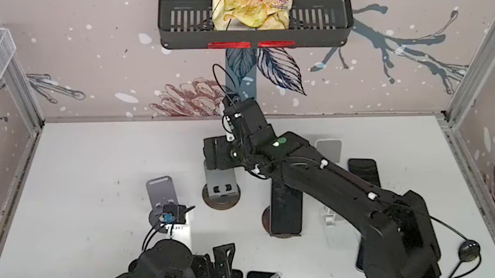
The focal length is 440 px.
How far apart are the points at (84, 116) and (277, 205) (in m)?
0.66
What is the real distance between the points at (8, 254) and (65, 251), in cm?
12.9
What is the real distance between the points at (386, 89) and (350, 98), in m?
0.10
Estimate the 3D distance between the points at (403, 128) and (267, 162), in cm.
66.5
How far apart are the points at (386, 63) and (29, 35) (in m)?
0.91
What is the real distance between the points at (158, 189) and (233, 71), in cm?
40.2
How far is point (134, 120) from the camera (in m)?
1.27
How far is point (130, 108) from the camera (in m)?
1.26
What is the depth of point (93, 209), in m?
1.06
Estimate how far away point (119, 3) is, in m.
1.02
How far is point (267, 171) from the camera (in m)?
0.72
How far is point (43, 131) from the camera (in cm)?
122.3
